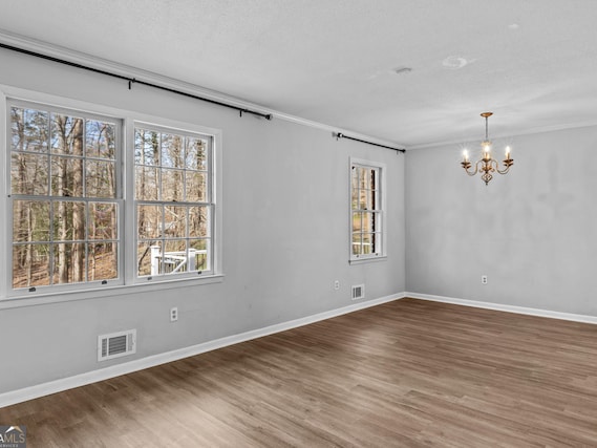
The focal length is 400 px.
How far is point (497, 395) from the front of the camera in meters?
3.21

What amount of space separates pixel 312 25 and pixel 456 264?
17.3 ft

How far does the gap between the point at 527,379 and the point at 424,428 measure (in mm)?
1469

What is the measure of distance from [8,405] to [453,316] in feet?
17.7

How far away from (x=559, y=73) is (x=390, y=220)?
3.74m

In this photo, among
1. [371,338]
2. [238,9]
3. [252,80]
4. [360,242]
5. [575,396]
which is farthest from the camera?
[360,242]

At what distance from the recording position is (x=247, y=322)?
468 centimetres

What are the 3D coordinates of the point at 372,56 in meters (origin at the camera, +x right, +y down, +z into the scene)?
(0.63, -1.42, 3.36)

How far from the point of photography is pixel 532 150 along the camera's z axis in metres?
6.05

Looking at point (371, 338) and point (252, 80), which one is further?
point (371, 338)

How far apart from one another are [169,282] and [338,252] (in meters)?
2.79

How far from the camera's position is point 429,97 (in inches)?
176

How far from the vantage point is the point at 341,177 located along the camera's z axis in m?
6.04

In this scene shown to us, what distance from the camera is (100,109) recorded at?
3.48 meters

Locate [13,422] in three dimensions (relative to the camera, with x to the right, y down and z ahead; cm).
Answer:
(-198, 137, 273)

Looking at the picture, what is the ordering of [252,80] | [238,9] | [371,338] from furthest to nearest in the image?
[371,338], [252,80], [238,9]

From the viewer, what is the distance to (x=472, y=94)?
4.40 m

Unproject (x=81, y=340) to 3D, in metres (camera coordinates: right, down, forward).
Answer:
(-1.85, 0.99, 3.35)

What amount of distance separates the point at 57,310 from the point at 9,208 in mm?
884

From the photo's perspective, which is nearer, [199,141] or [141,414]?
[141,414]

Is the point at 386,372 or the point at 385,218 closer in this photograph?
the point at 386,372

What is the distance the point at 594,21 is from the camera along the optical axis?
2.78m

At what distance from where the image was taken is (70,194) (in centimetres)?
338
